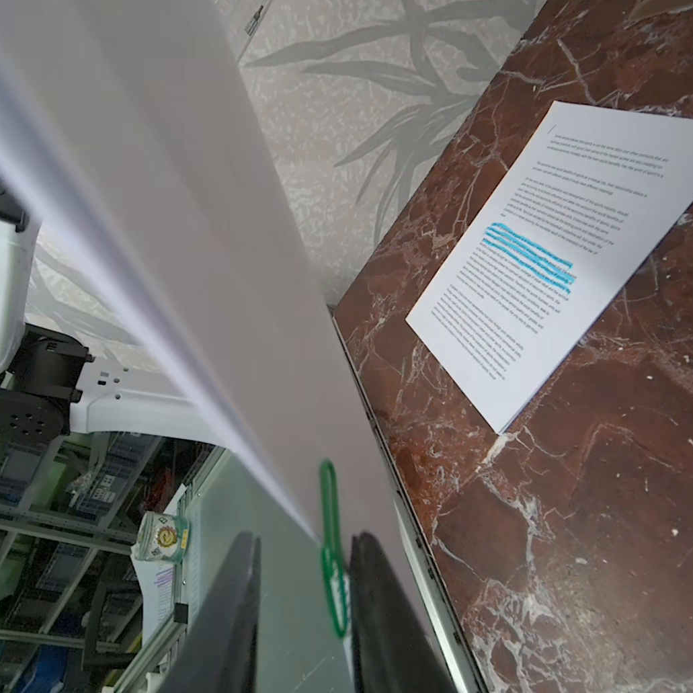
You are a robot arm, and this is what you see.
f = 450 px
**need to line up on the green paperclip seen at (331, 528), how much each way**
0.5 centimetres right / 1.0 centimetres up

